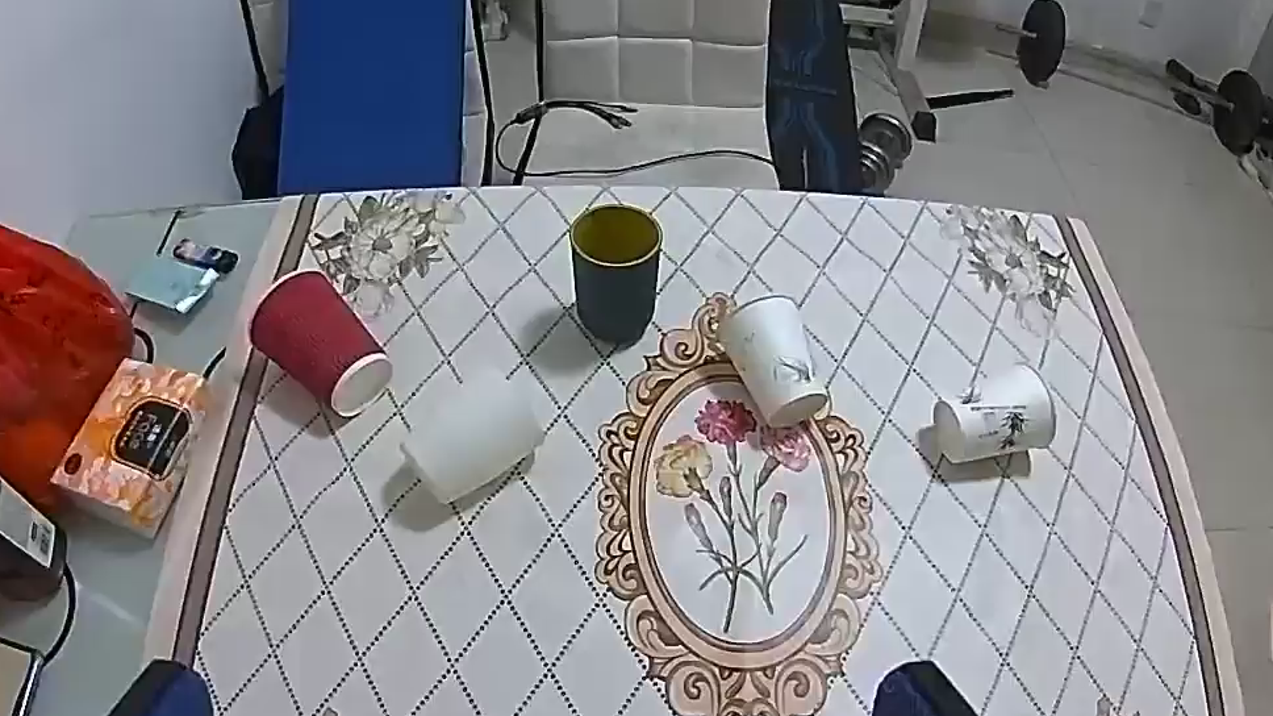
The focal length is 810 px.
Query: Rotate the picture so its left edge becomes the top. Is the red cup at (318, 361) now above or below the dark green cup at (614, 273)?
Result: above
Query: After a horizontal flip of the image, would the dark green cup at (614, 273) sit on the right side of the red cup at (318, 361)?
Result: no
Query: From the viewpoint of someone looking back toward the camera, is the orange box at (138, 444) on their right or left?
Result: right
